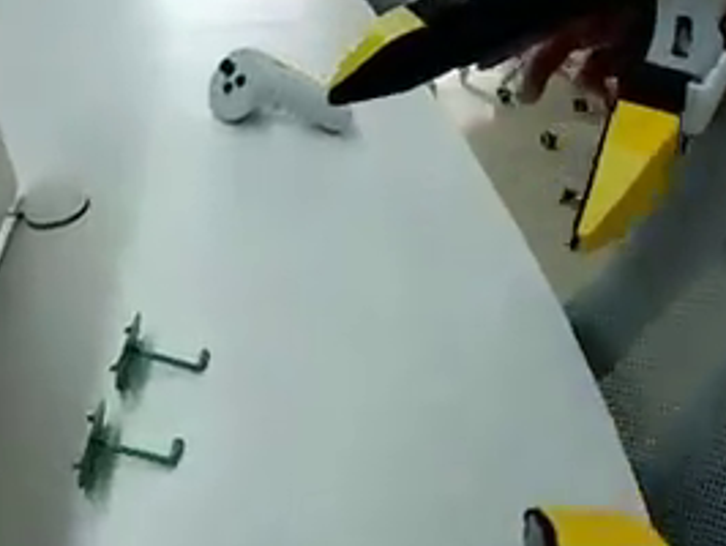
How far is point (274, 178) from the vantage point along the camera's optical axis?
0.415 metres

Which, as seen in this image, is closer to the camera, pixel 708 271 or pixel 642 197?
pixel 642 197

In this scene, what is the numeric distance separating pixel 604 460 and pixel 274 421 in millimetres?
167

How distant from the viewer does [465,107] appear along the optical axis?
2.120 m

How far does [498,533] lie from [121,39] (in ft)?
2.201

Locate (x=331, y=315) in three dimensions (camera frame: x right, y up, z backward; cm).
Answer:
(-1.7, -2.3, -32.1)

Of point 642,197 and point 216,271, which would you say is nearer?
point 642,197

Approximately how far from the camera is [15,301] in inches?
12.04

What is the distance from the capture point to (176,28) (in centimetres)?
65.5

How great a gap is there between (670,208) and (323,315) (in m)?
0.202

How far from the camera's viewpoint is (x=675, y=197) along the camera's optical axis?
277 mm

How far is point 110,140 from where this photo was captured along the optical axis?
1.462ft

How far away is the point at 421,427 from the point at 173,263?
0.180m

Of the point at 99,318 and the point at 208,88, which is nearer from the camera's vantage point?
the point at 99,318

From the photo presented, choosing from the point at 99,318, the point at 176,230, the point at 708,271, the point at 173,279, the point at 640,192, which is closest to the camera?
the point at 640,192

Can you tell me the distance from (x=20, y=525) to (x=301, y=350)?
0.166 m

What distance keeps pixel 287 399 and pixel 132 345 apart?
8.4cm

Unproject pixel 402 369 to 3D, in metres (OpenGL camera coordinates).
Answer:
(0.021, -0.050, -0.297)

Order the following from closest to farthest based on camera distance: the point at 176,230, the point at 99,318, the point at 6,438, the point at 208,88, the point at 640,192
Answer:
the point at 640,192
the point at 6,438
the point at 99,318
the point at 176,230
the point at 208,88

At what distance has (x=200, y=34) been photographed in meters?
0.638

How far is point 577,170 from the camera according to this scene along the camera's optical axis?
6.021 ft

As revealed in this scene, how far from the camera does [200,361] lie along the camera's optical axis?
0.285 meters

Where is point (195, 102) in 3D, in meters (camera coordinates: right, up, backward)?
(-0.151, 0.158, -0.501)
